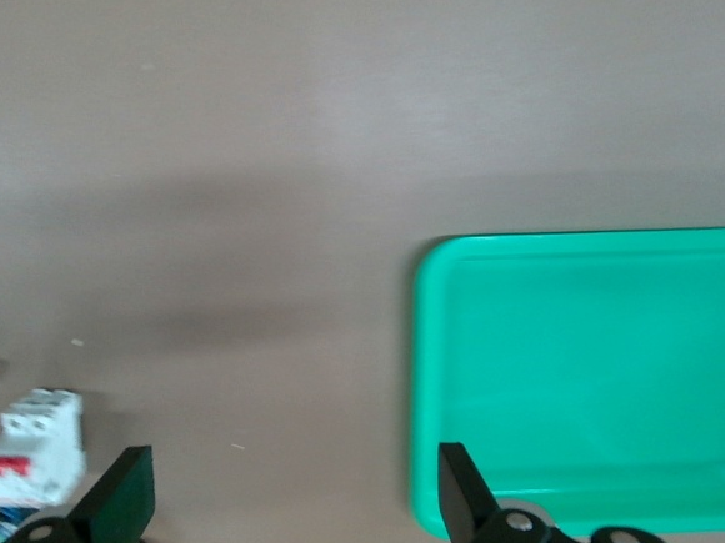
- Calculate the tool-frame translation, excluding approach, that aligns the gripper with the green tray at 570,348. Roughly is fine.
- Right 21 centimetres; down 3 centimetres
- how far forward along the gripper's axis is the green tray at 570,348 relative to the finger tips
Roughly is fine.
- 23 centimetres
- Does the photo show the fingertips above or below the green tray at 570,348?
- Below
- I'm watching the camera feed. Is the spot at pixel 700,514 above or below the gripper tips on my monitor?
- Below
